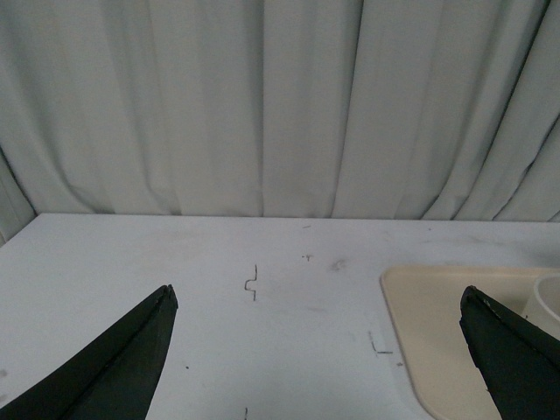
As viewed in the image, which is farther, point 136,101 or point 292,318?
point 136,101

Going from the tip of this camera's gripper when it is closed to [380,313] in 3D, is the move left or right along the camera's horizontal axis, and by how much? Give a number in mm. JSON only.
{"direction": "right", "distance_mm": 114}

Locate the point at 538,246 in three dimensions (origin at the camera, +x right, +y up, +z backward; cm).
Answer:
(41.1, -5.0, -54.8)

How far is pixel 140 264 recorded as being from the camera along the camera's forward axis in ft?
1.653

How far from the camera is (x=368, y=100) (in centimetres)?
46.3

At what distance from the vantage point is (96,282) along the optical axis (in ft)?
1.555

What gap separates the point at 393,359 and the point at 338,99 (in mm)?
327

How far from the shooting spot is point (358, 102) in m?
0.465

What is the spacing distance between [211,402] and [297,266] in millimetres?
221

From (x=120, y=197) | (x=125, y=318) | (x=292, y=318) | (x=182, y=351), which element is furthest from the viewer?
(x=120, y=197)

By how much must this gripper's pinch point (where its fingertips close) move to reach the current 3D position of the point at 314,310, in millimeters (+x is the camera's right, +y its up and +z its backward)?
(34, -96, -329)

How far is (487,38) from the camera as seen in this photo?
43.1 centimetres

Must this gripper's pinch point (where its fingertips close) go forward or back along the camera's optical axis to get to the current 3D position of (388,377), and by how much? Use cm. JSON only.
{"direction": "forward", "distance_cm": 24.9}

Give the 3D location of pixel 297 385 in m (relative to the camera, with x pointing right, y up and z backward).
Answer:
(0.017, -0.169, -0.345)

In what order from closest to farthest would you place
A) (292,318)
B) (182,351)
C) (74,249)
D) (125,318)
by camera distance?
(125,318)
(182,351)
(292,318)
(74,249)

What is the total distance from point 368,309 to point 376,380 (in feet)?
0.318

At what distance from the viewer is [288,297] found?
1.474 ft

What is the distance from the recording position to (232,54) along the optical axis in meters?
0.443

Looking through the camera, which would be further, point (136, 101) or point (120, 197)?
point (120, 197)

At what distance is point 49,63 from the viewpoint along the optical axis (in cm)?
46.0

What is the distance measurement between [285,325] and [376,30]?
36.7 centimetres

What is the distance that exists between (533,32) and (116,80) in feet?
1.752

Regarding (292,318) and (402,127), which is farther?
(402,127)

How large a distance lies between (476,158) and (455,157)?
32 millimetres

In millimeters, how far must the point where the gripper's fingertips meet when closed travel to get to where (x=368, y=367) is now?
306

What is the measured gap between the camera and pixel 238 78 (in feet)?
1.509

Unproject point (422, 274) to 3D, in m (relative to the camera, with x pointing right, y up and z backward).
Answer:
(0.200, -0.083, -0.489)
